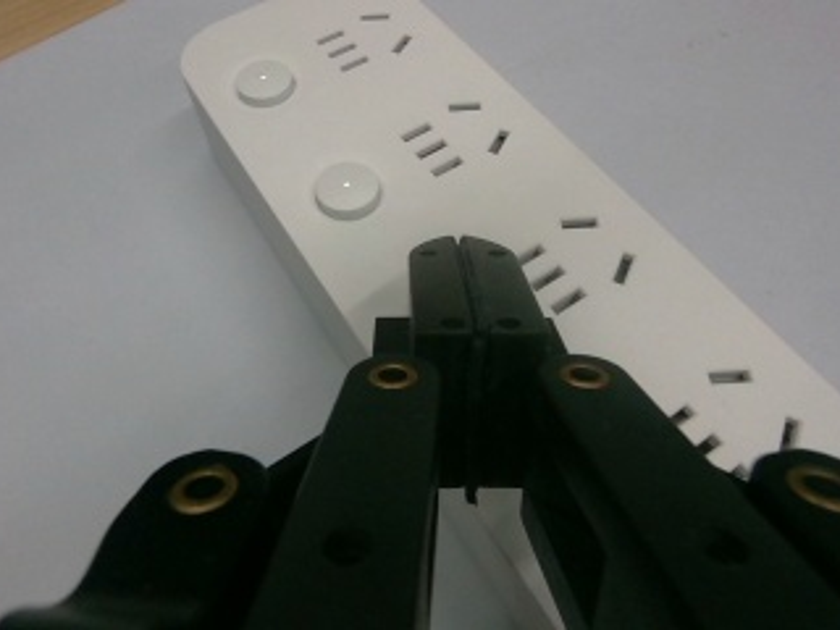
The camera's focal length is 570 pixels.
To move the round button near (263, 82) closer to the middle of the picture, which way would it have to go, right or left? right
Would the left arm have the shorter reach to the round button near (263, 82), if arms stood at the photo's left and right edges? yes
